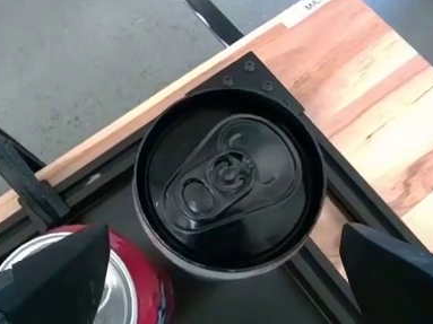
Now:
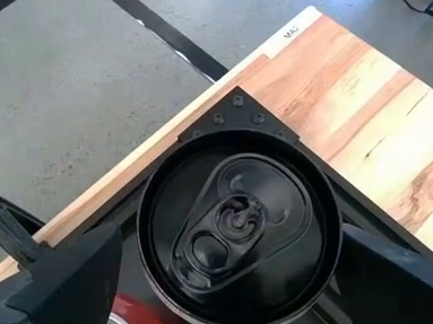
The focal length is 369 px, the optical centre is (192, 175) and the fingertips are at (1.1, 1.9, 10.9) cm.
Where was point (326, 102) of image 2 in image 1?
[336, 79]
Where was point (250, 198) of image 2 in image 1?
[245, 156]
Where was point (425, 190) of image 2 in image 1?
[419, 177]
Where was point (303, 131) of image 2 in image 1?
[309, 105]
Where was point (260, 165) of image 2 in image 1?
[260, 128]
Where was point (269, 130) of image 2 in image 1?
[276, 97]
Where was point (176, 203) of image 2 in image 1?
[175, 150]
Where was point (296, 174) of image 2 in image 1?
[293, 142]
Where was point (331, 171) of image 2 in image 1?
[329, 145]
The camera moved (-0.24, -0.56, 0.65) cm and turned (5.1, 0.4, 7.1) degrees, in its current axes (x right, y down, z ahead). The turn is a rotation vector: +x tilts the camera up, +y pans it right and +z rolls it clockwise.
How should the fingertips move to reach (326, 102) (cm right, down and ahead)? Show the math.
Match in image 1: (336, 79)
Lens distortion: small
Corrected for the turn = (336, 79) rotated by (-5.1, -0.4, -7.1) degrees = (319, 97)
Disparity in x = 319 - 326 = -7 px, too small to triangulate
Depth by eye ≈ 27.9 cm
Right of the camera = (x - centre x) × depth / focal length = (326 - 192) × 27.9 / 369 = 10.1 cm
Down from the camera = (y - centre y) × depth / focal length = (102 - 175) × 27.9 / 369 = -5.5 cm
From the fingertips = (right, down, depth) - fingertips = (10.1, -5.5, 27.9) - (1.1, 1.9, 10.9) = (9.0, -7.4, 17.0) cm
Between the fingers? no
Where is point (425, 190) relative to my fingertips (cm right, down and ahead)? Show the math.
Match in image 1: (419, 177)
Lens distortion: small
Corrected for the turn = (419, 177) rotated by (-5.1, -0.4, -7.1) degrees = (416, 182)
Disparity in x = 416 - 425 = -9 px, too small to triangulate
Depth by eye ≈ 25.0 cm
Right of the camera ≈ 16.0 cm
Down from the camera ≈ 1.0 cm
From the fingertips = (right, down, depth) - fingertips = (16.0, 1.0, 25.0) - (1.1, 1.9, 10.9) = (14.9, -0.9, 14.1) cm
Between the fingers? no
